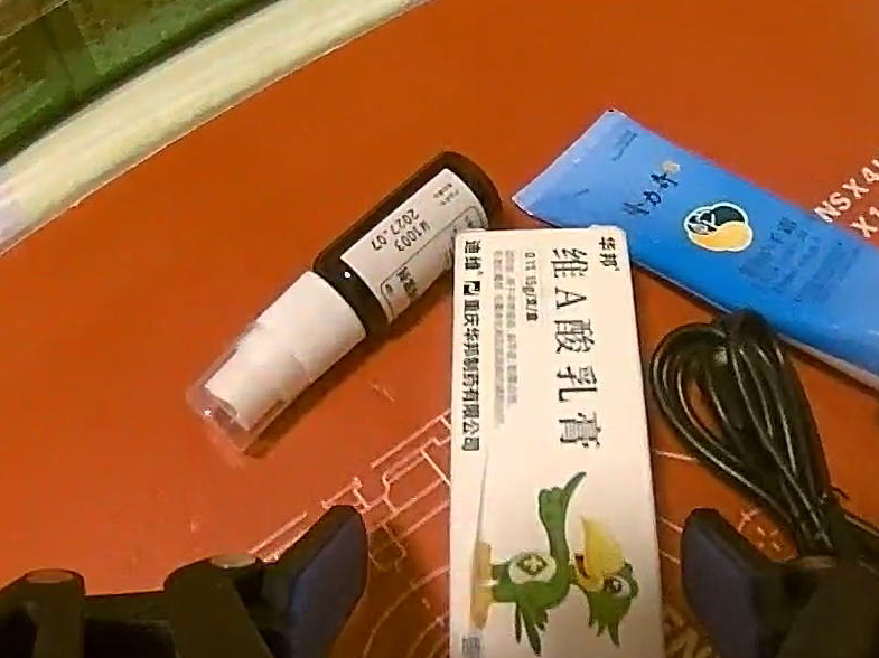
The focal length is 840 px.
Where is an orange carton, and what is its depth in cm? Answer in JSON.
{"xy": [47, 372], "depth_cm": 20.0}
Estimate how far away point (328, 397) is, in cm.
19.7
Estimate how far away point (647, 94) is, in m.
0.25
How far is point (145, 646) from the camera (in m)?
0.09
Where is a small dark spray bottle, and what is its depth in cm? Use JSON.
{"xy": [351, 304], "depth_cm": 18.8}
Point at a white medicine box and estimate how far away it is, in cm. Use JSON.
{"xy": [551, 438], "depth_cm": 16.3}
